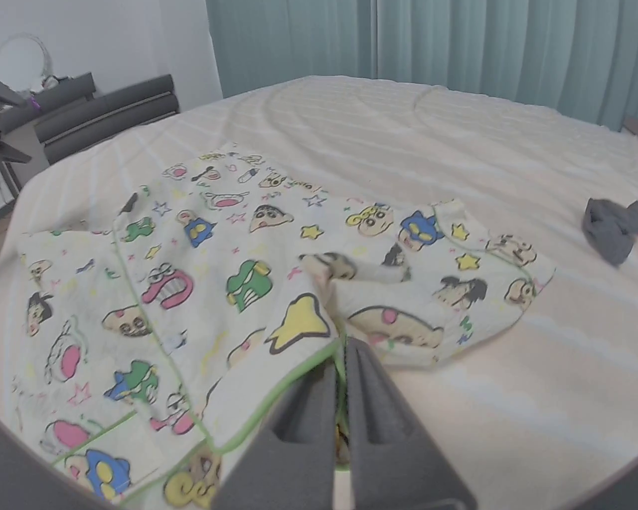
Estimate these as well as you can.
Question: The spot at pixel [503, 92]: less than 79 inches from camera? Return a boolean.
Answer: True

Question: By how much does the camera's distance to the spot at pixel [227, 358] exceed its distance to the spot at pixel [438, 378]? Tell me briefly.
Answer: Close to 1.1 inches.

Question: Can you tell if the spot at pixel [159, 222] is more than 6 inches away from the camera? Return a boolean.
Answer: True

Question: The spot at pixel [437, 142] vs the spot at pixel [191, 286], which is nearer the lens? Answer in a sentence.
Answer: The spot at pixel [191, 286] is closer.

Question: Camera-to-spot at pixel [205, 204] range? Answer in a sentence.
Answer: I'd estimate 12.8 inches.

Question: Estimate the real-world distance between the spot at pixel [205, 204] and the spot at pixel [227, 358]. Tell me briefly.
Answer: Close to 8.5 inches.

